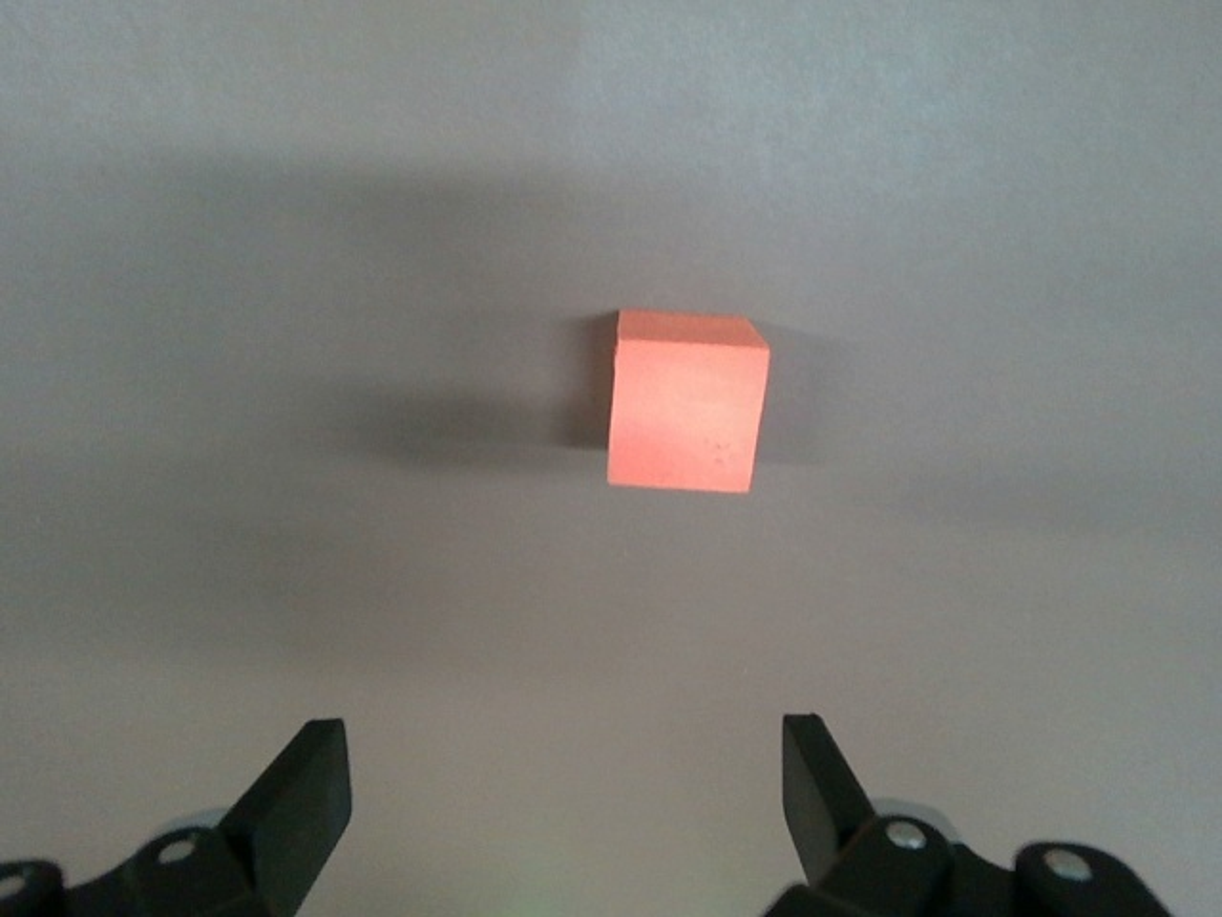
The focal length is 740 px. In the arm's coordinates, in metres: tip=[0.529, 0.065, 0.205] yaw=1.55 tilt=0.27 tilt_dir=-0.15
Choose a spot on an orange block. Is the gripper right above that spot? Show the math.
Orange block: at (690, 371)
Spot straight below the gripper: (603, 420)
Offset right in the image ≈ 0.036 m
Offset up in the image ≈ 0.041 m
Image right, in the arm's axes = (cos(yaw), sin(yaw)) = (cos(1.55), sin(1.55)) = (0.021, 1.000)
Image up, in the arm's axes = (-sin(yaw), cos(yaw)) = (-1.000, 0.021)
Move = offset right × image right + offset up × image up = 0.036 × (0.021, 1.000) + 0.041 × (-1.000, 0.021) = (-0.040, 0.037) m
Target = tip + move = (0.529, 0.065) + (-0.040, 0.037) = (0.489, 0.102) m
Distance to move = √((-0.040)² + 0.037²) = 0.054 m
Lined up (within 0.02 m)? 0.054 ≥ 0.02, so no
